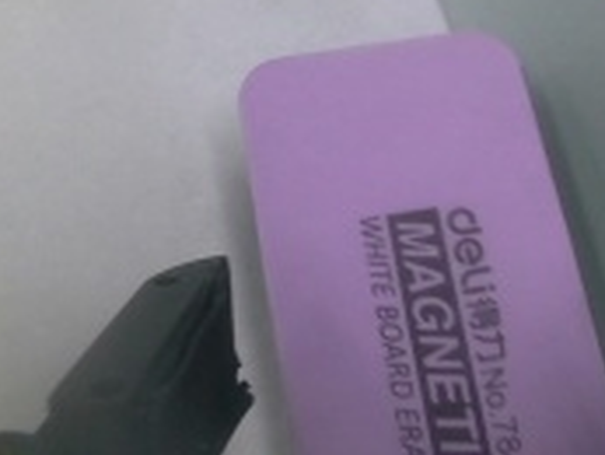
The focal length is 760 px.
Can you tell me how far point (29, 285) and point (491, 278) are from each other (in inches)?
3.44

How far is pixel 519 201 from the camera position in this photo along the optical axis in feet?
0.40

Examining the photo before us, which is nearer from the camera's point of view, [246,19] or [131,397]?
[131,397]

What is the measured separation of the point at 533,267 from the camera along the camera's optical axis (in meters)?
0.12

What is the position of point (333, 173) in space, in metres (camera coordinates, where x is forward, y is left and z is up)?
(0.126, -0.006, 0.009)

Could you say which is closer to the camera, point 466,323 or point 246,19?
point 466,323

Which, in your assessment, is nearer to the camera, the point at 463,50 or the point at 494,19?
the point at 463,50

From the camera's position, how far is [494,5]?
153mm

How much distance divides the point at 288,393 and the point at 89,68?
0.09 m

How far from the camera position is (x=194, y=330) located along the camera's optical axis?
0.09 metres

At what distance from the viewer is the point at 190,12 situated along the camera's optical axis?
17.1cm

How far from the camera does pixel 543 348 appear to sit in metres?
0.11

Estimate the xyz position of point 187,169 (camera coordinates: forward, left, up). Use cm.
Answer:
(15.8, 2.3, 1.1)

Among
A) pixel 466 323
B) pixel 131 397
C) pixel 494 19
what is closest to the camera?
pixel 131 397

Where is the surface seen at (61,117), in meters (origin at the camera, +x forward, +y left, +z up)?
(0.163, 0.049, 0.022)

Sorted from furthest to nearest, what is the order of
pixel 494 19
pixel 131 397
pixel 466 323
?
pixel 494 19 → pixel 466 323 → pixel 131 397

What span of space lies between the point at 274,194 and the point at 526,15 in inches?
2.47

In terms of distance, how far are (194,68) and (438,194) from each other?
0.224ft

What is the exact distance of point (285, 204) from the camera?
0.12 metres

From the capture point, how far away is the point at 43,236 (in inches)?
6.04

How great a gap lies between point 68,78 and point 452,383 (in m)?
0.10

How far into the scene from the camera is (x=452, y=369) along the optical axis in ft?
0.37

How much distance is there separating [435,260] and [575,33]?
0.05m
